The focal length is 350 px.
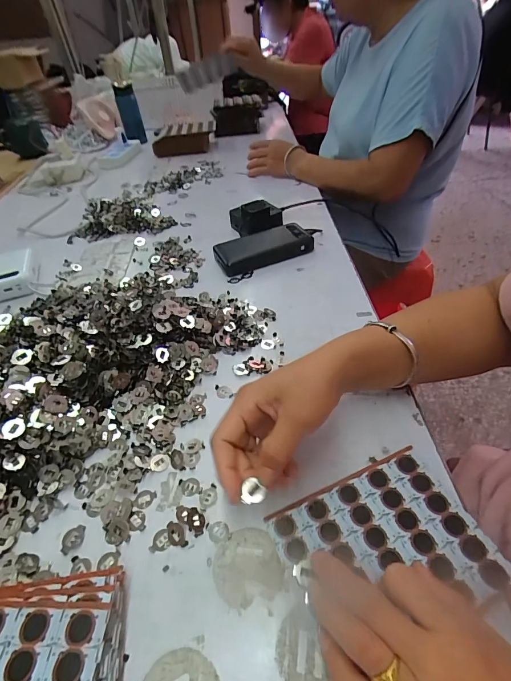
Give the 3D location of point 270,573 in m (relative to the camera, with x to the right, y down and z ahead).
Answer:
(0.011, 0.175, 0.263)

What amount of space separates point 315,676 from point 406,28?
90.5 cm

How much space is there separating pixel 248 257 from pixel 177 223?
24.0cm

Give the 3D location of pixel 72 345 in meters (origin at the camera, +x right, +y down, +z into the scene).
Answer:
(-0.199, 0.006, 0.379)

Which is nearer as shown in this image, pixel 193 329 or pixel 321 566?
pixel 321 566

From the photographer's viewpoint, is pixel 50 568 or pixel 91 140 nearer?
pixel 50 568

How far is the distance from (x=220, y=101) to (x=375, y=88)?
2.101 ft

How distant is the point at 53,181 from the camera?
0.926 meters

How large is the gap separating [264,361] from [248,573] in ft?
0.701

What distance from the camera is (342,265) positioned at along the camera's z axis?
21.81 inches

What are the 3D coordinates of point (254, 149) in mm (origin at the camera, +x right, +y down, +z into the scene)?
(-2, -474, 867)

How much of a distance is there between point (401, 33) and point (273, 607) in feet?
2.902

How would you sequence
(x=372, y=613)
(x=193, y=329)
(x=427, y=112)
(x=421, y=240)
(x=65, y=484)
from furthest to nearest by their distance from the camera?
(x=421, y=240) > (x=427, y=112) > (x=193, y=329) > (x=65, y=484) > (x=372, y=613)

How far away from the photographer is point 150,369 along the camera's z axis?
15.48 inches

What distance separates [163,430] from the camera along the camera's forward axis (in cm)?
35.7

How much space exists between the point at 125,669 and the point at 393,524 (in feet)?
0.705

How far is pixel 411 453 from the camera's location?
1.045 feet

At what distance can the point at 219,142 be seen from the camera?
1.137 m

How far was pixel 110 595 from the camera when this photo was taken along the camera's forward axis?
23.2 centimetres

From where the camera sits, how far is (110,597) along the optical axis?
0.231 meters

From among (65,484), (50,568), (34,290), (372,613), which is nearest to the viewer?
(372,613)

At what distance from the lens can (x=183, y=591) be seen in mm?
260
